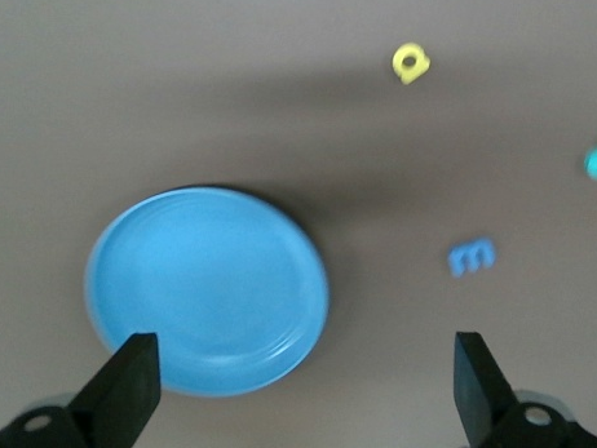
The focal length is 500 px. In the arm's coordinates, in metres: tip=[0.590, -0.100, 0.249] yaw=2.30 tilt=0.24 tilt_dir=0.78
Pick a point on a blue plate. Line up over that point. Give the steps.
Blue plate: at (204, 267)
Going straight down, the gripper lands at: (322, 131)
Gap right in the picture ≈ -0.105 m
Gap up in the picture ≈ -0.118 m
Picture right, in the arm's axes = (cos(yaw), sin(yaw)) = (cos(2.30), sin(2.30)) = (-0.666, 0.746)
Picture up, in the arm's axes = (-sin(yaw), cos(yaw)) = (-0.746, -0.666)
Move = gap right × picture right + gap up × picture up = -0.105 × (-0.666, 0.746) + (-0.118) × (-0.746, -0.666) = (0.158, 0.000) m
New position = tip + move = (0.590, -0.100) + (0.158, 0.000) = (0.748, -0.100) m
Distance to move = √(0.158² + 0.000²) = 0.158 m
Lined up before moving (within 0.02 m)? 0.158 ≥ 0.02, so no
